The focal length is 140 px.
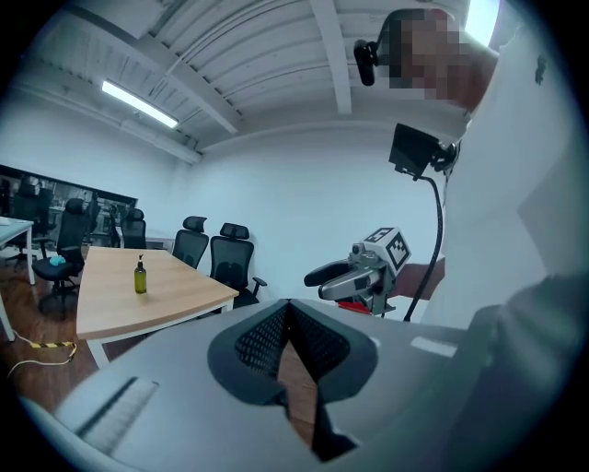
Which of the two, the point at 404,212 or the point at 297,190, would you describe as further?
the point at 297,190

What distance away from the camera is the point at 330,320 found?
7.4 centimetres

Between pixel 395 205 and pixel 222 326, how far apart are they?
51.35 inches

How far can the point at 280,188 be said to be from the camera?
4.430 ft

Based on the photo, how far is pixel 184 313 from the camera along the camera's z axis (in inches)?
16.27

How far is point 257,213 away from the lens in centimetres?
141.5

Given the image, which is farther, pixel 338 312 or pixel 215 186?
pixel 215 186

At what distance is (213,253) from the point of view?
1.136 m

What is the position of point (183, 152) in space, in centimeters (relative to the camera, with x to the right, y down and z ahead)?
(-178.4, -132.4, 169.2)

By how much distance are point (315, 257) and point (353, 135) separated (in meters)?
1.241

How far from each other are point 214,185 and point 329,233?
163.0 centimetres

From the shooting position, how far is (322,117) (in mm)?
1158

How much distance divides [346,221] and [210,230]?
63.34 inches

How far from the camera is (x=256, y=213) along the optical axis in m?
1.420

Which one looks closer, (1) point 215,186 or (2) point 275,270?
(2) point 275,270

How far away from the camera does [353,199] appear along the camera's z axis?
1.108 m

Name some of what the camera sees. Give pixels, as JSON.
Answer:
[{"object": "bottle", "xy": [141, 277]}]

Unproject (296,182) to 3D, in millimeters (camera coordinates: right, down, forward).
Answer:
(23, -500, 1294)
